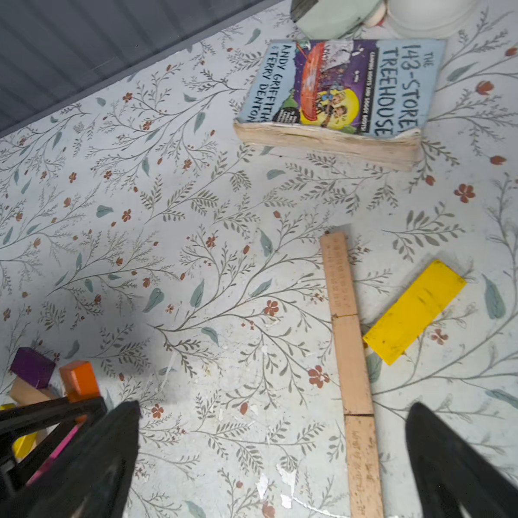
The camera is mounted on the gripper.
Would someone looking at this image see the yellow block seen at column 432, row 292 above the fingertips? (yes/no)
yes

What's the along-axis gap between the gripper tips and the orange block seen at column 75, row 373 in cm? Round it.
10 centimetres

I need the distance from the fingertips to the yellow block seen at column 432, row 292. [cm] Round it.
20 centimetres

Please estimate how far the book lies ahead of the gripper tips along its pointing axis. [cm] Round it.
28 centimetres

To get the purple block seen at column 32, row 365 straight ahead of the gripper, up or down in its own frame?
down

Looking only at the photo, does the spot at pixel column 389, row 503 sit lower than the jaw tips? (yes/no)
yes

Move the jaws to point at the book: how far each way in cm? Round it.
7 centimetres right and 9 centimetres up

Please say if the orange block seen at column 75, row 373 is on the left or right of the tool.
left

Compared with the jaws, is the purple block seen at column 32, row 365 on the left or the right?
left

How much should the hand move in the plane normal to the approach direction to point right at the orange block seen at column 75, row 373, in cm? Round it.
16 centimetres left and 9 centimetres down

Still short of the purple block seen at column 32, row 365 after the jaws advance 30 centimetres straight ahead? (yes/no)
no

